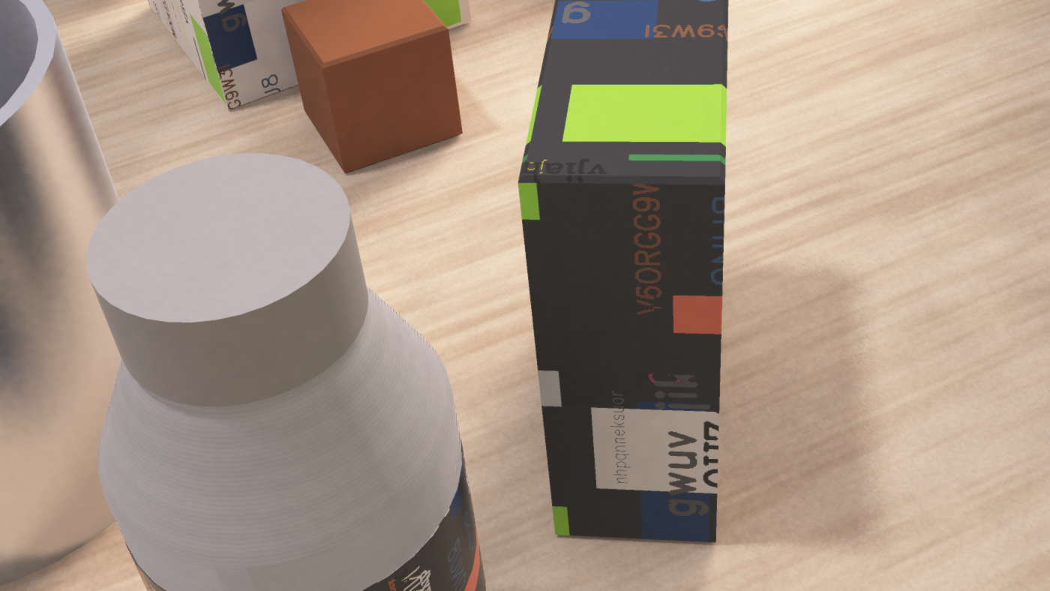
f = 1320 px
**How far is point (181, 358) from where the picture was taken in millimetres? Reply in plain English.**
Around 143 mm.

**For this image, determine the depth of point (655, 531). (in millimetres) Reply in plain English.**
Around 237 mm.

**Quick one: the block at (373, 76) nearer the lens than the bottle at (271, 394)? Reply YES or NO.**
NO

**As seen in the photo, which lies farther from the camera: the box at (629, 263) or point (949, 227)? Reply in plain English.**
Point (949, 227) is further away.

